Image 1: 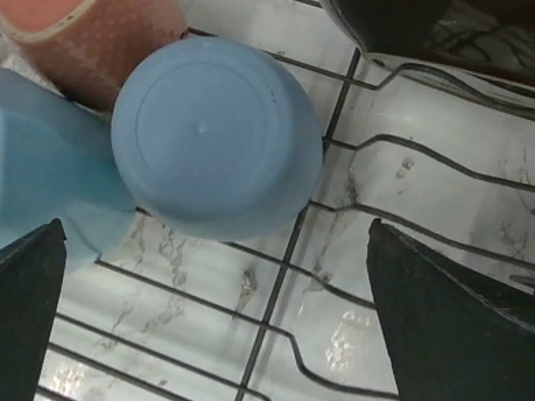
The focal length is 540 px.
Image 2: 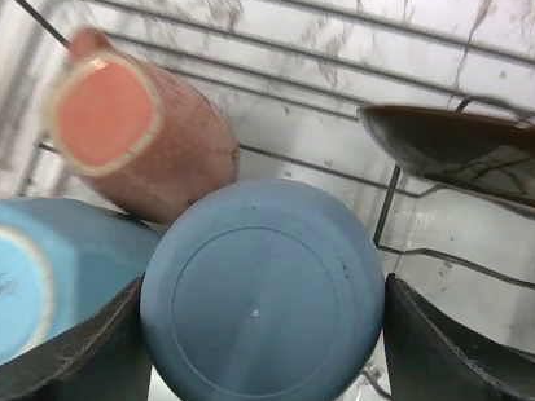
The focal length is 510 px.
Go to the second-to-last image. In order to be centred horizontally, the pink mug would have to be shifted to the right.
